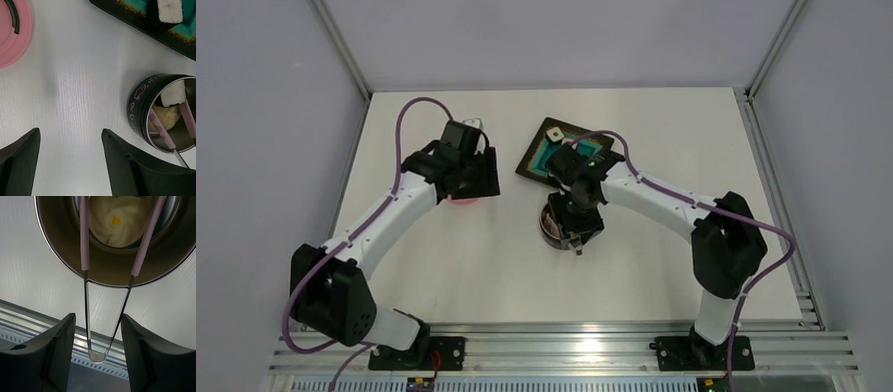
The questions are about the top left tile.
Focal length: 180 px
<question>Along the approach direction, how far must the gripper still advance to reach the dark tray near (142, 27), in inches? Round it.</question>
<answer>7 inches.</answer>
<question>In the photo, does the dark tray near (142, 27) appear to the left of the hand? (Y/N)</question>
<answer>N.</answer>
